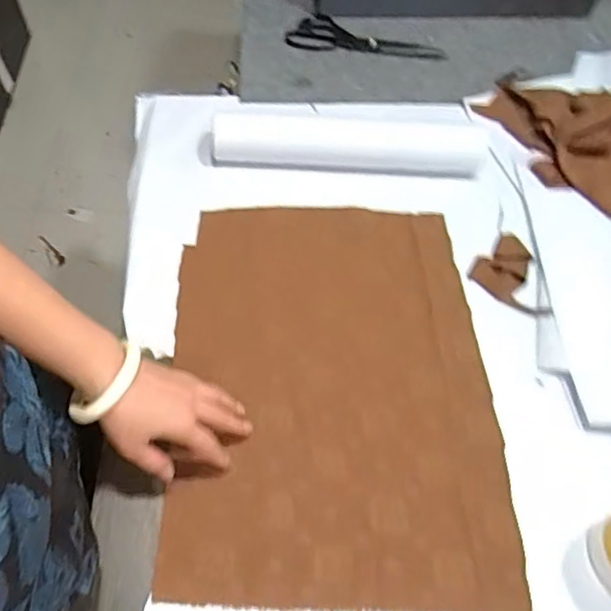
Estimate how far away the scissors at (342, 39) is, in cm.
96.3
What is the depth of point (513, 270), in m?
0.73
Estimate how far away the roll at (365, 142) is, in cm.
82.8
